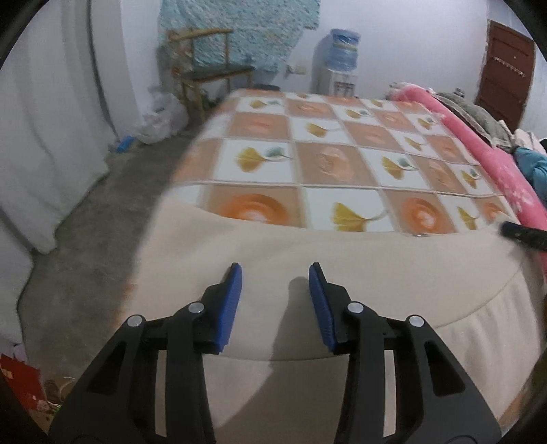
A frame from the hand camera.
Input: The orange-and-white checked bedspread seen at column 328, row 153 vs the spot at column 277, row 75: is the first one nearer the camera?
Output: Yes.
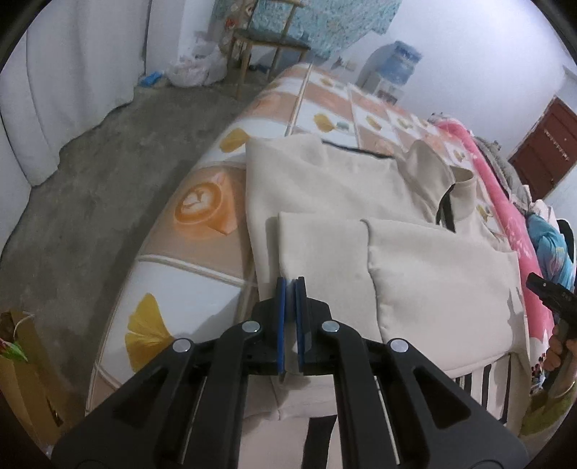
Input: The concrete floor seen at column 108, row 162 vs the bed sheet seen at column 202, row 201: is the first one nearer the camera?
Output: No.
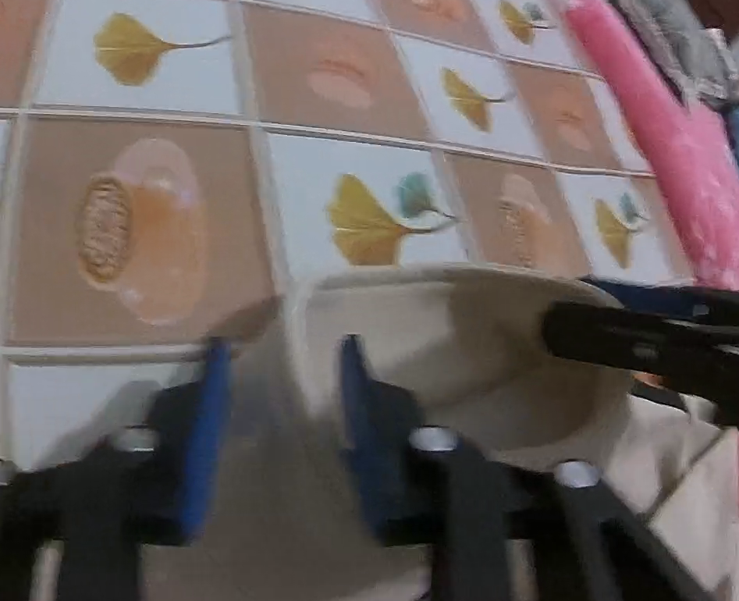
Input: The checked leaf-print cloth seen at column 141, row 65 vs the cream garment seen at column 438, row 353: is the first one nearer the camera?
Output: No.
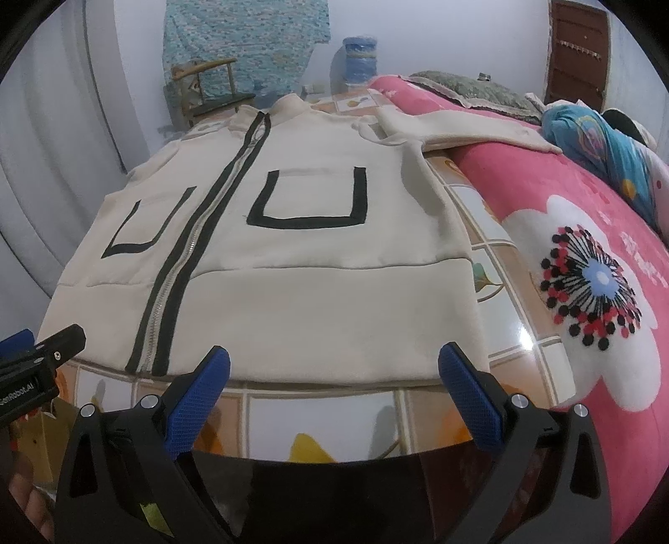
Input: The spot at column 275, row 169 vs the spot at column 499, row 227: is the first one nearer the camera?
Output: No.
